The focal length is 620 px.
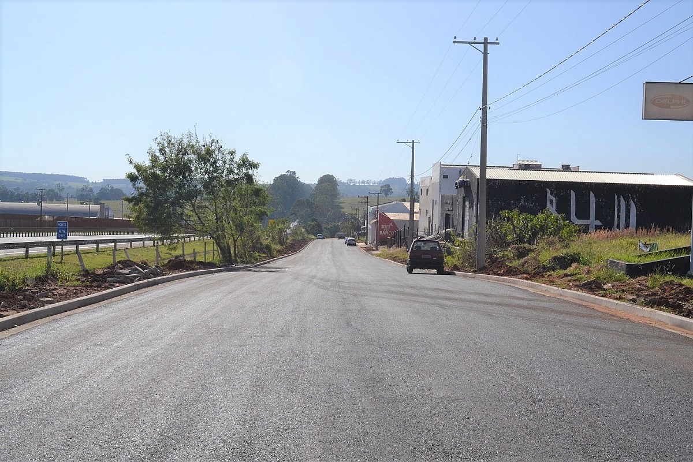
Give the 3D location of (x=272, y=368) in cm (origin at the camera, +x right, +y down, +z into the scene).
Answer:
(-88, 163, 735)

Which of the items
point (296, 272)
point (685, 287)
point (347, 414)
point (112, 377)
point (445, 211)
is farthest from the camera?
point (445, 211)

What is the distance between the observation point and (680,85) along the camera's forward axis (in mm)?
16594

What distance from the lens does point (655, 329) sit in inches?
421

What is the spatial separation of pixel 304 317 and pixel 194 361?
390cm

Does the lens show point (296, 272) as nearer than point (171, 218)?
Yes

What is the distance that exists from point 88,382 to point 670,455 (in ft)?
18.5

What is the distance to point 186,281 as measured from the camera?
20969mm

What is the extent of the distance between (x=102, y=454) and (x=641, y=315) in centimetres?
1111

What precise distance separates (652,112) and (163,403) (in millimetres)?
15678

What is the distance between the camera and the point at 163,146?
35.9 m

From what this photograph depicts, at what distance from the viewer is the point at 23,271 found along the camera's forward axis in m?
15.0

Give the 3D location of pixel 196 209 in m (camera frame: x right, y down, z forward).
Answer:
(-8.94, -1.26, 37.00)

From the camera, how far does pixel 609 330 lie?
10.5 m

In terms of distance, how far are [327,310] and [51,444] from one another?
7876mm

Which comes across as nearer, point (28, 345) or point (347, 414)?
point (347, 414)

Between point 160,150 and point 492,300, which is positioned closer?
point 492,300

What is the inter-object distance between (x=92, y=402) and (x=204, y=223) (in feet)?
105

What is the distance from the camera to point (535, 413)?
577cm

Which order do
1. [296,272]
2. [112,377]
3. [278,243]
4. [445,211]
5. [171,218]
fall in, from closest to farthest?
[112,377]
[296,272]
[171,218]
[445,211]
[278,243]

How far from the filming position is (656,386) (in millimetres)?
6793

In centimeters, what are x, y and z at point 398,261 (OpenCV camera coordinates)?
(400, 237, 4747)

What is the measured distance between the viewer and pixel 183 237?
35.2 metres
